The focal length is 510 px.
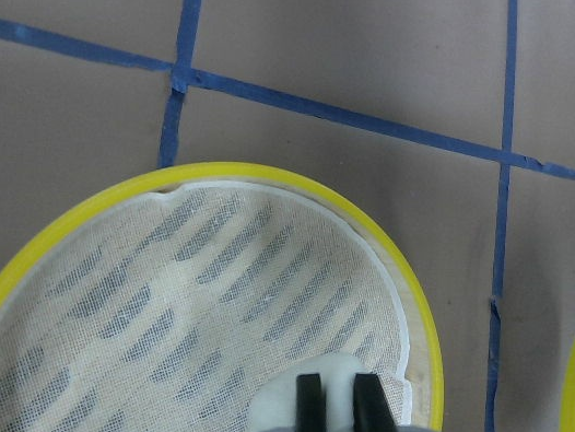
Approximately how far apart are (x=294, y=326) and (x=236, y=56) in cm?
15.3

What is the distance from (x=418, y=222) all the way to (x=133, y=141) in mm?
184

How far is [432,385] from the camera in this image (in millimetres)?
262

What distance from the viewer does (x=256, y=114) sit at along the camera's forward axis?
0.295 metres

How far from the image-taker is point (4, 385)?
0.703 feet

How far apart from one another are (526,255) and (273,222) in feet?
0.714

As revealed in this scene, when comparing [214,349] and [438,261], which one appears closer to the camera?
[214,349]

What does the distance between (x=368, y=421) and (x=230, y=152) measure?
19.1cm

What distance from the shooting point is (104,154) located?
0.264 metres

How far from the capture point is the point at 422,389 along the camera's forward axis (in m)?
0.263

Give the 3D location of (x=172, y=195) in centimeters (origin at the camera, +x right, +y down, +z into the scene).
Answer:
(-5.3, -1.0, 23.7)

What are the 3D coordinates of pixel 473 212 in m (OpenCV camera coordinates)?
(0.131, -0.002, 0.355)

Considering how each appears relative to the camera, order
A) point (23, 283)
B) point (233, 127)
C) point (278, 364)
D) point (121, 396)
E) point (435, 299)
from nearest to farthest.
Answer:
point (23, 283) < point (121, 396) < point (278, 364) < point (233, 127) < point (435, 299)

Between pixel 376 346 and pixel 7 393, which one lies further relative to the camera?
pixel 376 346

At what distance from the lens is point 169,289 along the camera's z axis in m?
0.245

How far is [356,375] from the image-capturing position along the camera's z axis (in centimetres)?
15.0

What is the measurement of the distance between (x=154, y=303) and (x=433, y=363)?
0.144m

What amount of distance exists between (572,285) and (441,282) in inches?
5.08

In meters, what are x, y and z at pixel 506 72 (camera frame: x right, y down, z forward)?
(0.161, -0.105, 0.371)

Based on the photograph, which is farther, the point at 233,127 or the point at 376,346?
the point at 233,127

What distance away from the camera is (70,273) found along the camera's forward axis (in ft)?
0.738

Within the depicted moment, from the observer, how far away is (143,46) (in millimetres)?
272

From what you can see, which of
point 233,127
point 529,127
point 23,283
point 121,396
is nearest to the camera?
point 23,283
